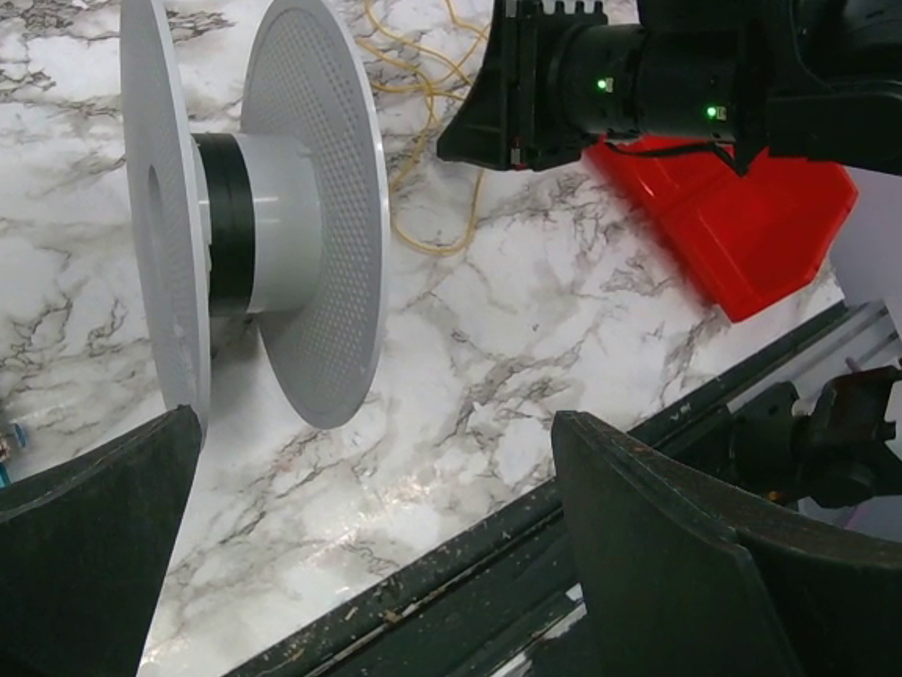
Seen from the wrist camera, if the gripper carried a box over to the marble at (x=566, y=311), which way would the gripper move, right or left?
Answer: right
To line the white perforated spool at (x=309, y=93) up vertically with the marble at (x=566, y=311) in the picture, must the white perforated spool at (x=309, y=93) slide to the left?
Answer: no
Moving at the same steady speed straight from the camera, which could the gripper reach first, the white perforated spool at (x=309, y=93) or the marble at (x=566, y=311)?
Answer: the white perforated spool
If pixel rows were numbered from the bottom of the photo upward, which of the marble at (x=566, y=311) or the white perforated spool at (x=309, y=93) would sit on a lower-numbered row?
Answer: the marble
